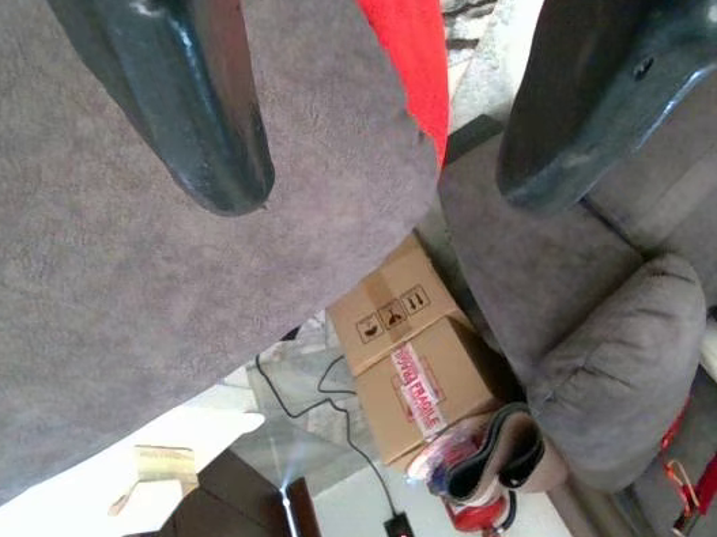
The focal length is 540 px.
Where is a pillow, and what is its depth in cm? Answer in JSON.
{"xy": [608, 389], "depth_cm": 66.8}
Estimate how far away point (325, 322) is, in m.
1.299
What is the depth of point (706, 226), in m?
0.757
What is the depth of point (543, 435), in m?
0.811
